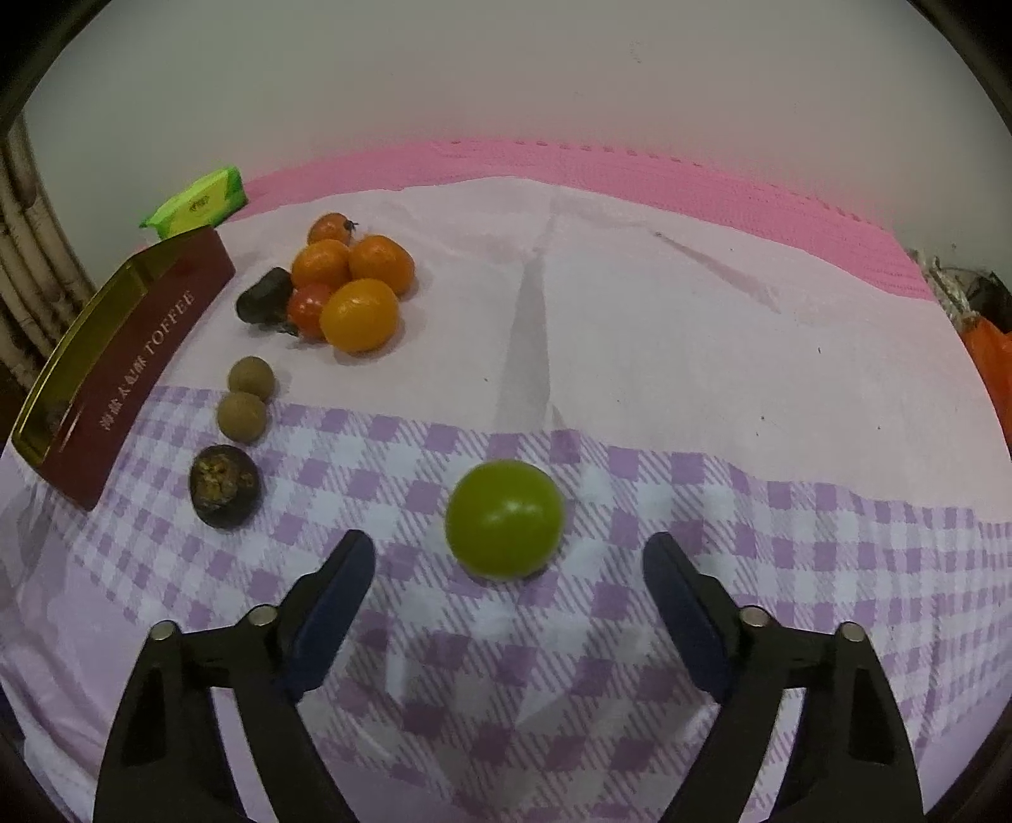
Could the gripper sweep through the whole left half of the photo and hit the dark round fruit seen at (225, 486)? yes
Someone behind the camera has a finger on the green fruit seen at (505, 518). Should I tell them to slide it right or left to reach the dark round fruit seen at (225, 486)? left
